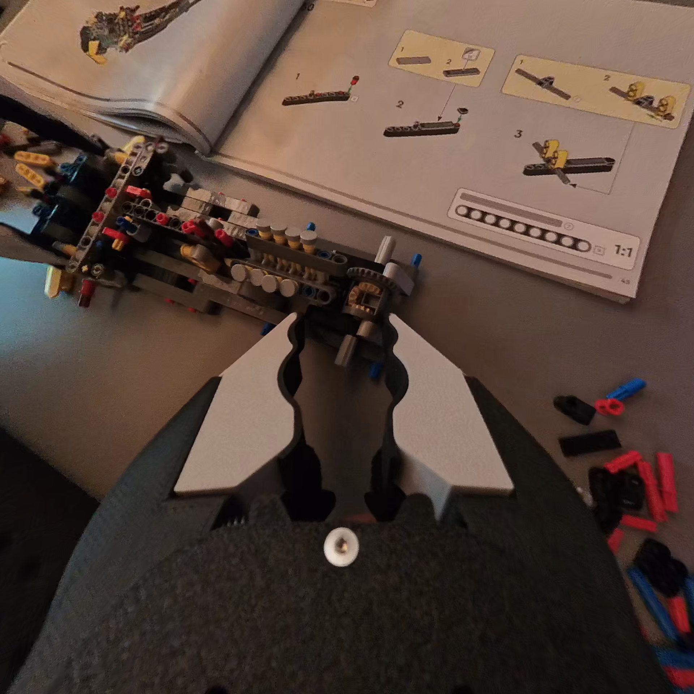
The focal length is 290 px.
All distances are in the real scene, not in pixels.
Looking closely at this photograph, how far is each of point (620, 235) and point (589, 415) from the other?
97mm

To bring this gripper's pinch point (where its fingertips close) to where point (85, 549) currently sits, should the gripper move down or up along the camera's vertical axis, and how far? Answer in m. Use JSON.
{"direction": "down", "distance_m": 0.052}

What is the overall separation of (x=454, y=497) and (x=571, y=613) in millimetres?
23

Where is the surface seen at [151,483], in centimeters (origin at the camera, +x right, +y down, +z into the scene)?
(-4.3, 3.0, 6.3)

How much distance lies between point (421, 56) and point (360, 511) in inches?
11.08

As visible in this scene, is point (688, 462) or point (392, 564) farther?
point (688, 462)

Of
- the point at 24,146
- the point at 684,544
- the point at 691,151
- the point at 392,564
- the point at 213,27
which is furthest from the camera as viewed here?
the point at 24,146

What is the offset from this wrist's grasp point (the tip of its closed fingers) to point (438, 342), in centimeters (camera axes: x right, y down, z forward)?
(5.0, 1.3, 0.3)

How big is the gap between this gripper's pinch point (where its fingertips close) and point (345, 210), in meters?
0.07

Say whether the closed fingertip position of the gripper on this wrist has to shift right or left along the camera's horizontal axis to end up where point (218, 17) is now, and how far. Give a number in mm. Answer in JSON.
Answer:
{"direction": "left", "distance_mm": 80}

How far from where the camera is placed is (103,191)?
0.18 metres

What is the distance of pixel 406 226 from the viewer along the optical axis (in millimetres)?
169

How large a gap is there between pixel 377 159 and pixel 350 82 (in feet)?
0.21

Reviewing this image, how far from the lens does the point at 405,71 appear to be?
192 mm

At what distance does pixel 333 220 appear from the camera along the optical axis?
0.18 meters

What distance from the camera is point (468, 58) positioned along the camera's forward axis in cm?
18.9

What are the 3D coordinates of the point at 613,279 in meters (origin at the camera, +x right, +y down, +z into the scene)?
(0.134, -0.034, 0.146)

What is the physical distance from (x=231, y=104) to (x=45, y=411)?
226mm

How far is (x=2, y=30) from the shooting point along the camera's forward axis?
261mm

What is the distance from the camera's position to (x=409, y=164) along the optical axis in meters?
0.18

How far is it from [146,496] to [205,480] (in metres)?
0.01

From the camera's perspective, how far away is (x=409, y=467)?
68 mm

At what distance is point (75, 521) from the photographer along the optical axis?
0.482ft

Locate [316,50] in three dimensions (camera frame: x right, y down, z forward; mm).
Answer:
(-21, -209, 205)

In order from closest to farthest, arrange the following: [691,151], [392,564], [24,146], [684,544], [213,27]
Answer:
[392,564] < [684,544] < [691,151] < [213,27] < [24,146]

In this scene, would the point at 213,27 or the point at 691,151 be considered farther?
the point at 213,27

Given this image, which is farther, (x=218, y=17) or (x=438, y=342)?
(x=218, y=17)
